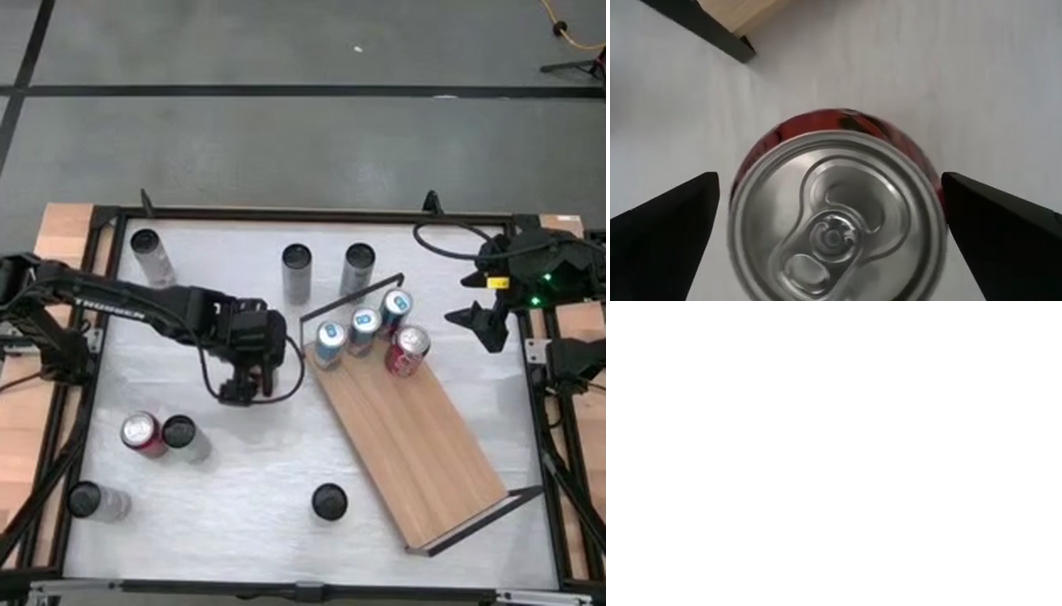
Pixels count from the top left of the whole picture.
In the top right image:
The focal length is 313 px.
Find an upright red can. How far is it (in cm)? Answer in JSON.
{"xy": [838, 213], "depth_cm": 8.2}
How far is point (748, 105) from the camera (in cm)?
20.4
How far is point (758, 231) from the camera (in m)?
0.085
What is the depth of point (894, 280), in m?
0.081
